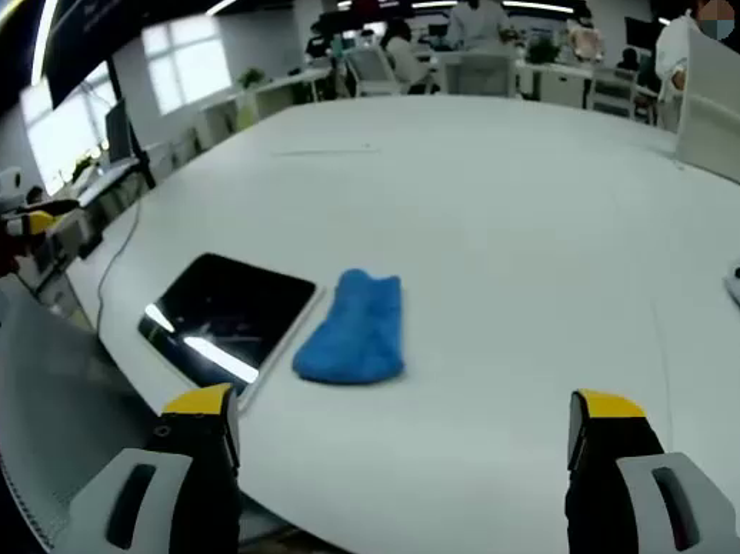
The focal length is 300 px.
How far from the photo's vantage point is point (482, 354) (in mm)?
228

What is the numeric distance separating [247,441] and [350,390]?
0.097m

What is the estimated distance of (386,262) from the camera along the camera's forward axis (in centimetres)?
33.2

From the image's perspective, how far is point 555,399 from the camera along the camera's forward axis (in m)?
0.184

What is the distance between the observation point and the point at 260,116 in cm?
342.6

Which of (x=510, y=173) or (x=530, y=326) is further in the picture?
(x=510, y=173)

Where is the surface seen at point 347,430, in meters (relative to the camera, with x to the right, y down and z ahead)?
(-0.018, 0.114, 0.202)

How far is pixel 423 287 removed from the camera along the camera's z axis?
0.294 m

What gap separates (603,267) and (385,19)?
3.070 meters

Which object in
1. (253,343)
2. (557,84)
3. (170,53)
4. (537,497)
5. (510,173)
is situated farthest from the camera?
(170,53)

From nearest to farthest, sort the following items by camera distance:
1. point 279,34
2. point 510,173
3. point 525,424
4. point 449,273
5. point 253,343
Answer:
point 525,424 < point 253,343 < point 449,273 < point 510,173 < point 279,34

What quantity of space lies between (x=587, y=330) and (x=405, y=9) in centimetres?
308.4

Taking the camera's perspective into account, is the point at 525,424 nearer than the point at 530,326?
Yes

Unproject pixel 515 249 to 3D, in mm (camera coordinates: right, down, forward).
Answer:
(163, -30, 311)

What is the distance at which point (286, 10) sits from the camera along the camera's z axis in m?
4.286

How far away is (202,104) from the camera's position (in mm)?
3922

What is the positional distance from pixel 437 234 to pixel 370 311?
0.145 m

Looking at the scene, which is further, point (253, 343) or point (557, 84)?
point (557, 84)

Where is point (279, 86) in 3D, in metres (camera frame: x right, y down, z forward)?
(-1.246, -2.483, 3.267)

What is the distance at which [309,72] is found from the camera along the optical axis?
11.711 ft

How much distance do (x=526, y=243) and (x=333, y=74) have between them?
4.680 m

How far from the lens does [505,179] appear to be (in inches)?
16.93

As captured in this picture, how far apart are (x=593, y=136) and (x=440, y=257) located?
2.142ft
